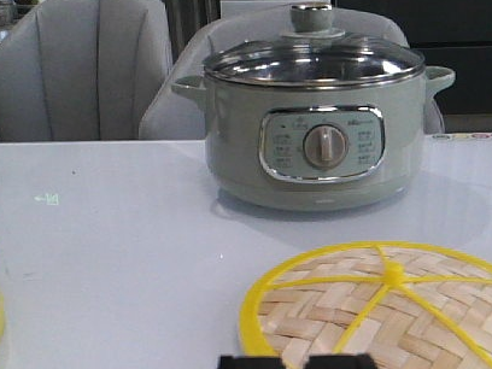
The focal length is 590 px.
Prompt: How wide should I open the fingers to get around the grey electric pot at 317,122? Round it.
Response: around 23 centimetres

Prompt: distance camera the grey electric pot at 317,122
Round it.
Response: around 55 centimetres

